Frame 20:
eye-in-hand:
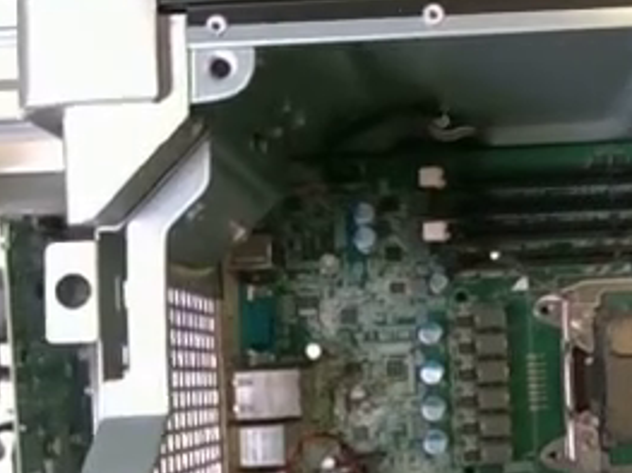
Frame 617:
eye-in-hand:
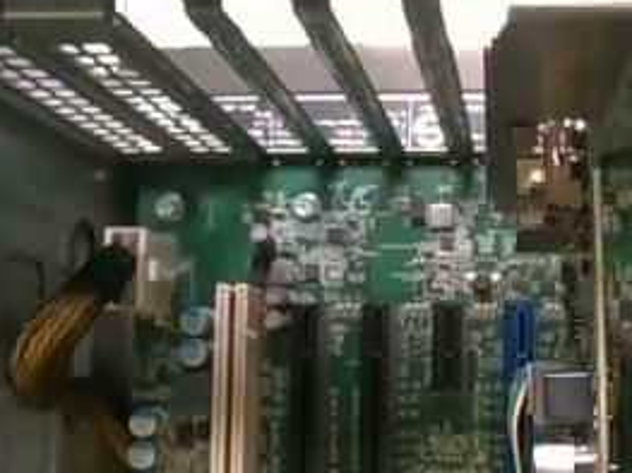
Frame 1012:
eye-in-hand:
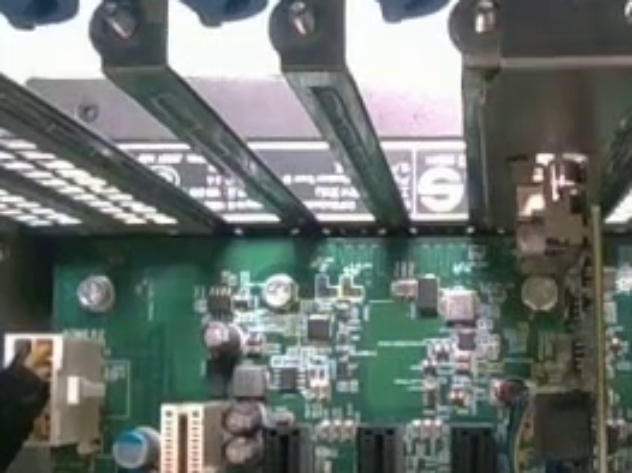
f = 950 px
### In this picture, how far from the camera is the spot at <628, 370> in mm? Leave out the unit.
202

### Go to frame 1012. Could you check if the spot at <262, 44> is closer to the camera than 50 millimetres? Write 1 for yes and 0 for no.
0

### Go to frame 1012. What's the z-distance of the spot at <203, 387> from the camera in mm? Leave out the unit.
219

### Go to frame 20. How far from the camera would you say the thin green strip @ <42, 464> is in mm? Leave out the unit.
326

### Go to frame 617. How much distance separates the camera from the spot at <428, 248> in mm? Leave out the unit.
279

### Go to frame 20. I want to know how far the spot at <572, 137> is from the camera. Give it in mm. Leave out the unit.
354

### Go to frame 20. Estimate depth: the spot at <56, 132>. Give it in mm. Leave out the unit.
248

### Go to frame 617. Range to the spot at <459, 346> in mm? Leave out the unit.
264

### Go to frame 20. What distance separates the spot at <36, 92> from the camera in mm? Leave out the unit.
235

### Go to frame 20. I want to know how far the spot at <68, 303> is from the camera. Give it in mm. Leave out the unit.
246

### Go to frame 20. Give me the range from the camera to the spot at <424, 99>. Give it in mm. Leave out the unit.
299

